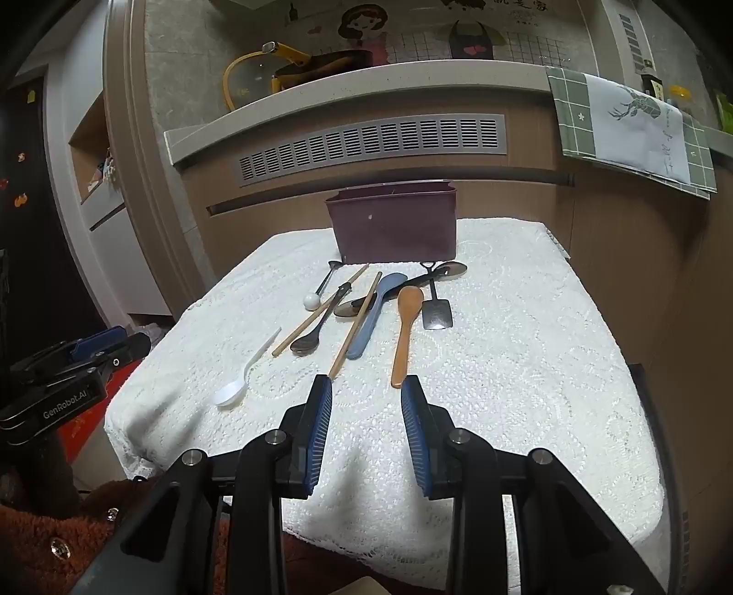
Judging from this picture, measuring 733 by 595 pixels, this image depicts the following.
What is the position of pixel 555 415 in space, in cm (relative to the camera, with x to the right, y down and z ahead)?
(15.0, 8.3, 17.3)

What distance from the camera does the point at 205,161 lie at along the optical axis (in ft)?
1.87

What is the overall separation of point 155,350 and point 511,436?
0.45 m

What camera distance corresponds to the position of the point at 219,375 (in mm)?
277

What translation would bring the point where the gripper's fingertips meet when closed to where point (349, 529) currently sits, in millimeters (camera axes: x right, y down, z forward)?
(-11, 103, 11)

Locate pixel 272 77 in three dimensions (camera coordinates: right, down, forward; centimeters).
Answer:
(-30.7, -78.0, 66.1)

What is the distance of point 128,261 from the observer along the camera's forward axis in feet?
3.79

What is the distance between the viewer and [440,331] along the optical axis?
0.28m

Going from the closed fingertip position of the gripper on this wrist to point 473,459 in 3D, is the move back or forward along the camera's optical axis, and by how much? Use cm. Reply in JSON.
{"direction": "back", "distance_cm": 6.3}

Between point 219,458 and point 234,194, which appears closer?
point 219,458

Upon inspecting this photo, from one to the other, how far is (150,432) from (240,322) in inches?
7.55

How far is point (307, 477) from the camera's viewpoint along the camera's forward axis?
6.7 centimetres

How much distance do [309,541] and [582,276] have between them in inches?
27.01

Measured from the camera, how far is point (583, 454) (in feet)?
0.46

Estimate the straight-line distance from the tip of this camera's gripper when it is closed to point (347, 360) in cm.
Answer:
14.1

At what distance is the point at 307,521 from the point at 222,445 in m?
0.10

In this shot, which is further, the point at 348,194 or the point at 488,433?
the point at 348,194

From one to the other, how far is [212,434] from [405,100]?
0.58 metres

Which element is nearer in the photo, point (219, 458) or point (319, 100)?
point (219, 458)

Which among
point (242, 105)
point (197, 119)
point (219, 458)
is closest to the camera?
point (219, 458)

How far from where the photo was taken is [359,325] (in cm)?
31.0

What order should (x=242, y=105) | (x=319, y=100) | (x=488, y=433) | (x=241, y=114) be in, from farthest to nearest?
(x=242, y=105) > (x=241, y=114) > (x=319, y=100) > (x=488, y=433)

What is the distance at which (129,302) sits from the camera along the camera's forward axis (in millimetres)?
1383

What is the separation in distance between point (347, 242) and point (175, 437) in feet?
1.14

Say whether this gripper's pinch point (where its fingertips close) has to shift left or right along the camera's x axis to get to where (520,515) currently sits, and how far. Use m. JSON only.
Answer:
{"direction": "right", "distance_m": 0.043}

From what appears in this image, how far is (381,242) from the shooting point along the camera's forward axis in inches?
16.03

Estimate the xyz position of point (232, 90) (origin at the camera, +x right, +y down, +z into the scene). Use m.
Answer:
(-0.443, -0.735, 0.647)
